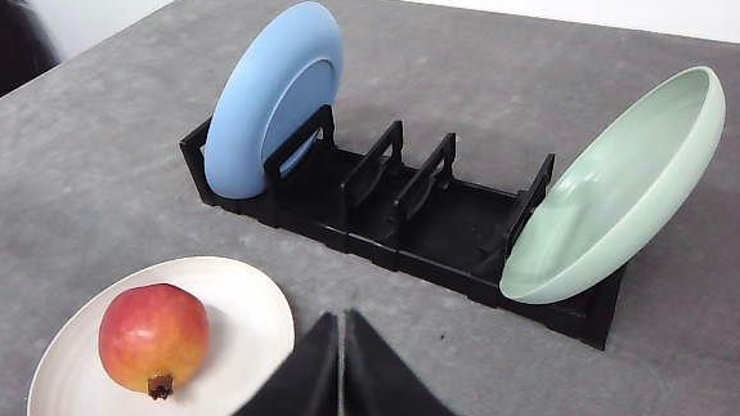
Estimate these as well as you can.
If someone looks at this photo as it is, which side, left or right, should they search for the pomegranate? left
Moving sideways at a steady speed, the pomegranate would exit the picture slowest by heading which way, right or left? right
